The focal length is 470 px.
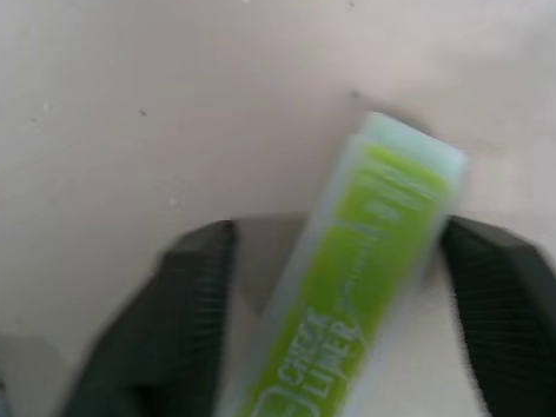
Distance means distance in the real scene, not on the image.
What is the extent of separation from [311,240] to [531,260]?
0.130 feet

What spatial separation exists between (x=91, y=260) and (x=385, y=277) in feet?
0.211

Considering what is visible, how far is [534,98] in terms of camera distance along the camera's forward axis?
4.04 inches

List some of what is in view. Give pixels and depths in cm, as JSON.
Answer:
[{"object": "lime-green marker", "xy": [344, 298], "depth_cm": 9.1}]

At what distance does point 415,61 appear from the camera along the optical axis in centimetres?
10.4

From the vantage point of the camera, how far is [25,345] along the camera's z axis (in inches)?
4.22

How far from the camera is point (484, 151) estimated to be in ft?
0.337

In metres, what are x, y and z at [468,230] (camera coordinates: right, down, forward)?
(0.037, 0.004, 0.088)

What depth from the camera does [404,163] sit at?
9.2cm

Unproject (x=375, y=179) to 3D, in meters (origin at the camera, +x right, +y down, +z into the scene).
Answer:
(0.019, -0.006, 0.092)

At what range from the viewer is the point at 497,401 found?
0.246 feet

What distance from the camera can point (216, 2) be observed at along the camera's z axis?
0.107 metres

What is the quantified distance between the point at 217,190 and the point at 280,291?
0.090 ft

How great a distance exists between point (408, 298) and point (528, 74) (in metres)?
0.058

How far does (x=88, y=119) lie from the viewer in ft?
0.354
